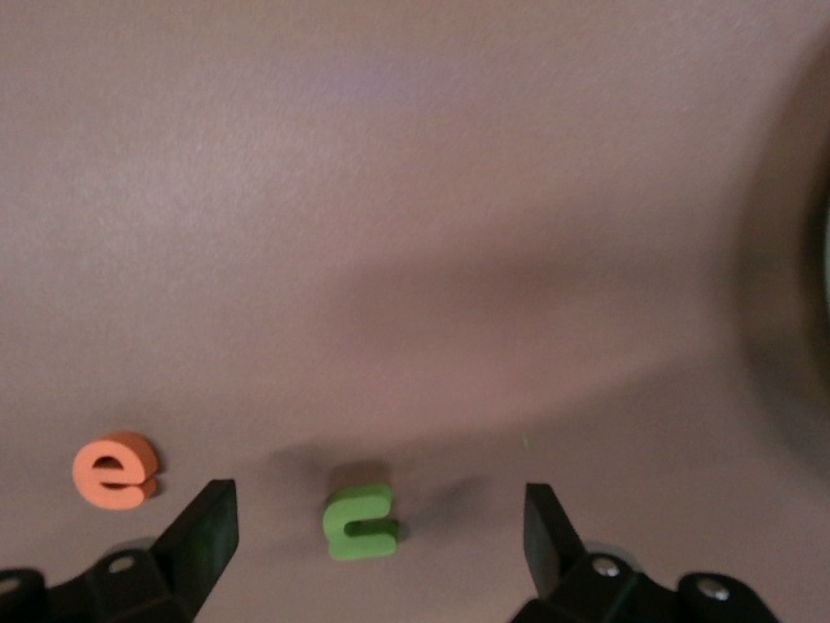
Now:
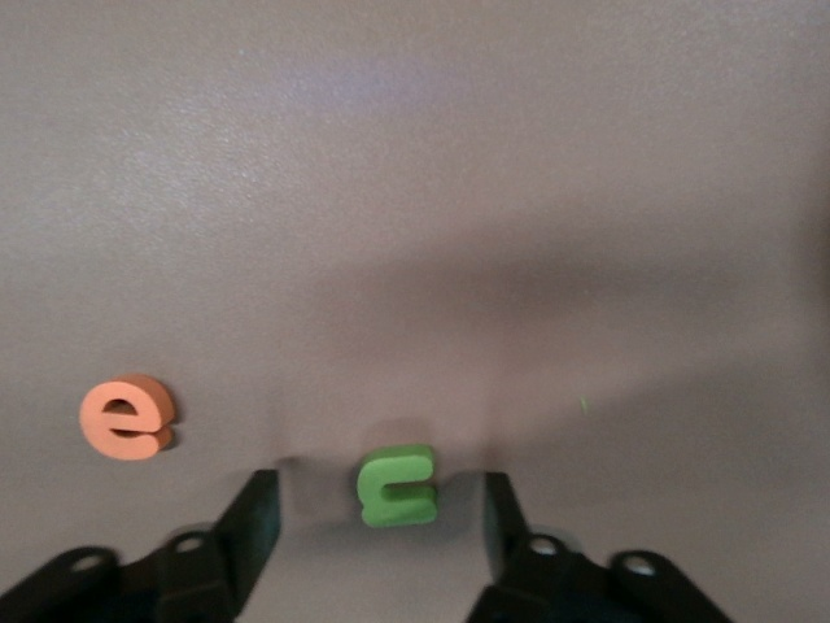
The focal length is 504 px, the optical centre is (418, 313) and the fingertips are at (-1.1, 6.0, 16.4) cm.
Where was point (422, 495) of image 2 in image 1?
[381, 530]
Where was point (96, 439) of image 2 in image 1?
[87, 491]
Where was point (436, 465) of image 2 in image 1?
[393, 502]
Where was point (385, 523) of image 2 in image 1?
[350, 557]
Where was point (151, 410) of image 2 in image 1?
[136, 465]
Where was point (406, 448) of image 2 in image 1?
[366, 488]
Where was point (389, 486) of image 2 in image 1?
[351, 524]
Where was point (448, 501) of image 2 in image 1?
[408, 533]
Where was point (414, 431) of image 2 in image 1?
[373, 472]
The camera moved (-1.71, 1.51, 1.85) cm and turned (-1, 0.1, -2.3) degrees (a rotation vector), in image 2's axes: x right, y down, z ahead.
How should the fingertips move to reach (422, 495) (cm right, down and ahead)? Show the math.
Same point in image 1: (381, 530)
Lens distortion: small
Without the rotation = (381, 530) rotated by (1, -0.1, 2.3) degrees = (372, 518)
Shift in x = 372 − 422 = -50 px
Pixels from centre = 372 − 418 = -46 px
Depth = (focal length × move right − pixels from centre × move ahead) ÷ shift = (504 × (-1.71) − (-46) × 1.85) ÷ (-50) = (-861.84 − (-85.1)) ÷ (-50) = -776.74 ÷ (-50) = 15.5 cm
Right of the camera = (x − centre x) × depth ÷ focal length = (422 − 418) × 15.5 ÷ 504 = 0.1 cm
Down from the camera = (y − centre y) × depth ÷ focal length = (495 − 313) × 15.5 ÷ 504 = 5.6 cm
From the fingertips = (right, down, depth) − fingertips = (0.1, 5.6, 15.5) − (-1.1, 6.0, 16.4) = (1.2, -0.4, -0.9) cm
Between the fingers? yes
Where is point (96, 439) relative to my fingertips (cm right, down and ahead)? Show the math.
Same point in image 1: (87, 491)
Lens distortion: small
Without the rotation = (87, 491) rotated by (1, -0.1, 2.3) degrees = (81, 468)
Shift in y = 468 − 439 = 29 px
Pixels from centre = 468 − 313 = 155 px
Depth = (focal length × move down − pixels from centre × move ahead) ÷ shift = (504 × 1.51 − 155 × 1.85) ÷ 29 = (761.04 − 286.75) ÷ 29 = 474.29 ÷ 29 = 16.4 cm
Right of the camera = (x − centre x) × depth ÷ focal length = (96 − 418) × 16.4 ÷ 504 = -10.5 cm
Down from the camera = (y − centre y) × depth ÷ focal length = (439 − 313) × 16.4 ÷ 504 = 4.1 cm
From the fingertips = (right, down, depth) − fingertips = (-10.5, 4.1, 16.4) − (-1.1, 6.0, 16.4) = (-9.4, -1.9, 0.0) cm
Between the fingers? no
